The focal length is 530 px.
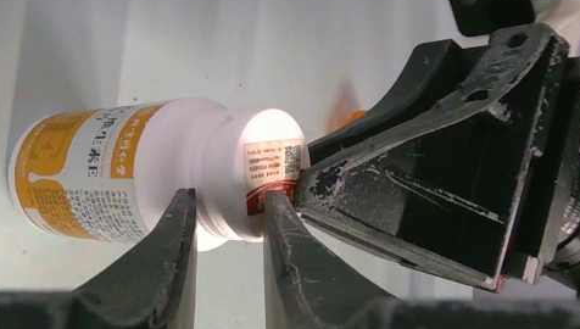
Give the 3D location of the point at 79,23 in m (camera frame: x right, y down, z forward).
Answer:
(-0.089, -0.060, 0.212)

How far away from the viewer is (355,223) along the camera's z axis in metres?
0.17

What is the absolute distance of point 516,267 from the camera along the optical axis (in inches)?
7.47

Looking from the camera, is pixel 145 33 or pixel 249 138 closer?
pixel 249 138

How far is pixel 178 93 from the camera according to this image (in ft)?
0.87

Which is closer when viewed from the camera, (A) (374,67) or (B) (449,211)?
(B) (449,211)

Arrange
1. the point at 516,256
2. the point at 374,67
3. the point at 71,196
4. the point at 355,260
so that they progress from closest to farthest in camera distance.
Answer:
the point at 71,196 < the point at 516,256 < the point at 355,260 < the point at 374,67

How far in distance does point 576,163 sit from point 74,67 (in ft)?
0.66

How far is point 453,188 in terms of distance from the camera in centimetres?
19.0

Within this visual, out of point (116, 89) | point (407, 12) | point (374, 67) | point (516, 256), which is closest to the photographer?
point (516, 256)

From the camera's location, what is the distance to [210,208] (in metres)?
0.14

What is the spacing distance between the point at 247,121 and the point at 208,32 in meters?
0.16

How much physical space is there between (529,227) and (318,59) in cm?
23.0

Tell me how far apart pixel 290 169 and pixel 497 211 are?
8.2 cm

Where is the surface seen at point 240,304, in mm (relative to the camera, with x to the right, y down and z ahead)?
(-30, 81, 310)

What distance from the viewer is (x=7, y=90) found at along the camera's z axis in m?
0.18

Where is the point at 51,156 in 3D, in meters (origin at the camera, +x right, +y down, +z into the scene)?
(-0.082, -0.003, 0.173)

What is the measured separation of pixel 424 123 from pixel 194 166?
0.08m

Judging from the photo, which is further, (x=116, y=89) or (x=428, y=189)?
(x=116, y=89)

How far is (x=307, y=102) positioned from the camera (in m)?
0.38

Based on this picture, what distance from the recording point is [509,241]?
0.632 ft

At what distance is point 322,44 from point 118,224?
0.27 metres

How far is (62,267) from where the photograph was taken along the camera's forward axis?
0.21m
